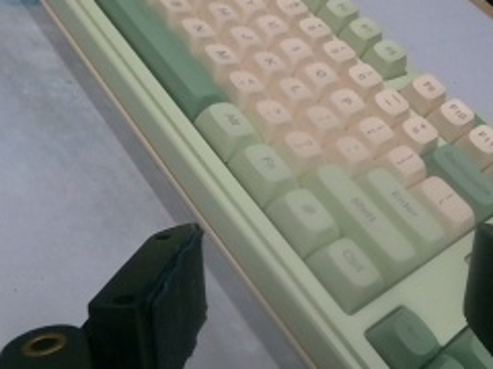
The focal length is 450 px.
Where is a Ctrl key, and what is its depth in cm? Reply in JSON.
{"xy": [339, 263], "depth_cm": 14.4}
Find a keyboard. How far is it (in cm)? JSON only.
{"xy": [339, 169], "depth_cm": 16.7}
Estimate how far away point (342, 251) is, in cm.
14.7
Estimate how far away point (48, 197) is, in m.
0.155
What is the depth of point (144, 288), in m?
0.072
